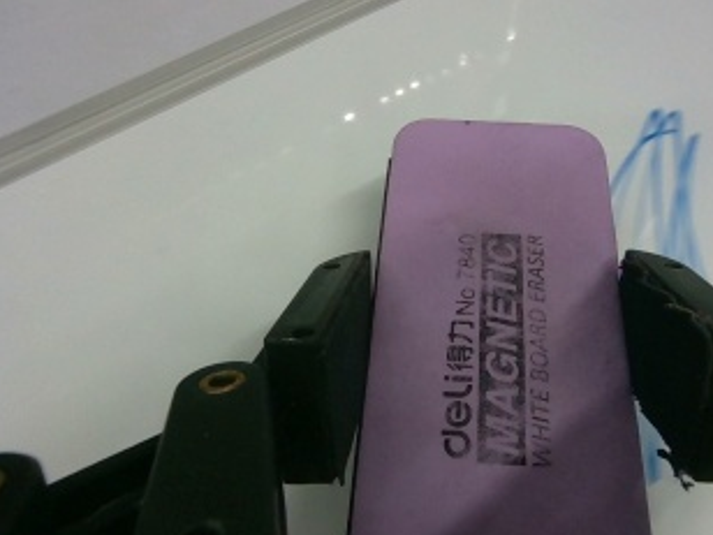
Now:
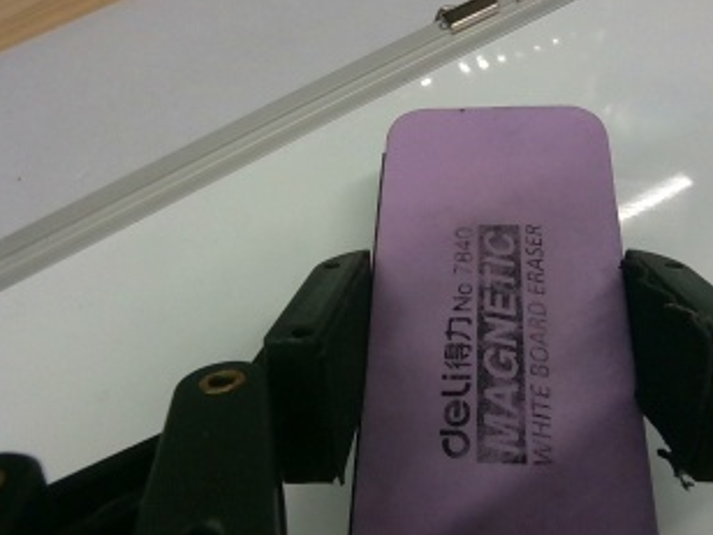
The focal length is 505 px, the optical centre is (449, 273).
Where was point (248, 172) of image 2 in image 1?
[273, 68]
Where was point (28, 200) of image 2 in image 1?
[30, 109]
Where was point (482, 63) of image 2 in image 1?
out of view
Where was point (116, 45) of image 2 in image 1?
out of view
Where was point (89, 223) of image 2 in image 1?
[115, 115]
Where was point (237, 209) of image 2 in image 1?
[267, 97]
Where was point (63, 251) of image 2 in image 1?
[91, 140]
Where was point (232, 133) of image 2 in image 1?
[251, 37]
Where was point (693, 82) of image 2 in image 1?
out of view
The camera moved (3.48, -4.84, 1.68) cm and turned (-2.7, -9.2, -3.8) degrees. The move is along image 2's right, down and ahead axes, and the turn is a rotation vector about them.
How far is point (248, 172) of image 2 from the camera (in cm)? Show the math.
In image 1: (273, 68)
Lens distortion: small
With the camera's turn undone = (273, 68) rotated by (2.7, 9.2, 3.8) degrees = (371, 40)
Disparity in y = 40 - 172 = -132 px
Pixels from centre = 40 - 273 = -233 px
Depth = (focal length · move down - pixels from centre · move ahead) / disparity = (505 · (-4.84) - (-233) · 1.68) / (-132) = (-2444.2 - (-391.44)) / (-132) = -2052.76 / (-132) = 15.6 cm
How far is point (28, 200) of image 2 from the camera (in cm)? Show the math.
In image 1: (30, 109)
Lens distortion: small
With the camera's turn undone = (30, 109) rotated by (2.7, 9.2, 3.8) degrees = (157, 79)
Disparity in x = 157 - 28 = 129 px
Pixels from centre = 157 - 449 = -292 px
Depth = (focal length · move right - pixels from centre · move ahead) / disparity = (505 · 3.48 - (-292) · 1.68) / 129 = (1757.4 - (-490.56)) / 129 = 2247.96 / 129 = 17.4 cm
